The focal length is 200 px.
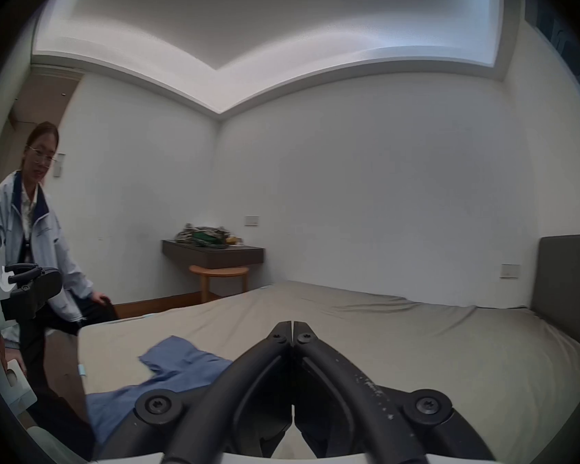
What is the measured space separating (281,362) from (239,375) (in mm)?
23

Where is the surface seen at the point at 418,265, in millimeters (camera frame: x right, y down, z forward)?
(848, 217, 1090)

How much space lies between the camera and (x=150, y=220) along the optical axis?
64.72 inches

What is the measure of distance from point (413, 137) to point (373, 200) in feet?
1.878

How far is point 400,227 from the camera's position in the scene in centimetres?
117.1

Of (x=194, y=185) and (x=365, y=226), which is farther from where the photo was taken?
(x=194, y=185)

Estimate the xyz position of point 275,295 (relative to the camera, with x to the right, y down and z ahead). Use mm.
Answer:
(-94, 396, 1172)

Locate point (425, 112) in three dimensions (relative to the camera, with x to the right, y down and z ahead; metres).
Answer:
(1.008, -0.913, 1.053)

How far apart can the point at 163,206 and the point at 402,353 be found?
7.319 feet

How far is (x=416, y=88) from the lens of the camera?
1070 millimetres

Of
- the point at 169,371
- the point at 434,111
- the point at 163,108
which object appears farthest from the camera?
the point at 163,108

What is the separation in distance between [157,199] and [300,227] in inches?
58.68

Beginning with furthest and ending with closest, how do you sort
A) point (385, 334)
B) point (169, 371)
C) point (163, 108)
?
point (163, 108)
point (385, 334)
point (169, 371)

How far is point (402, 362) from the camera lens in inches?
18.59

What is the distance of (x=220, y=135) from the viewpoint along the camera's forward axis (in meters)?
2.229

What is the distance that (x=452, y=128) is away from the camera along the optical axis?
0.949m

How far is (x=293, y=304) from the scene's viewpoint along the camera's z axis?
1.043 metres

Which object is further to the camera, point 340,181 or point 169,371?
point 340,181

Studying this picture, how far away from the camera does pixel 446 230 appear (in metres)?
0.999

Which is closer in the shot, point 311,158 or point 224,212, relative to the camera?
point 311,158

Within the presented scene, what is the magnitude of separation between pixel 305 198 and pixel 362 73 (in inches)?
50.15

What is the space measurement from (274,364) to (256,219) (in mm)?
1794

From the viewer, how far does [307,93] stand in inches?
62.61
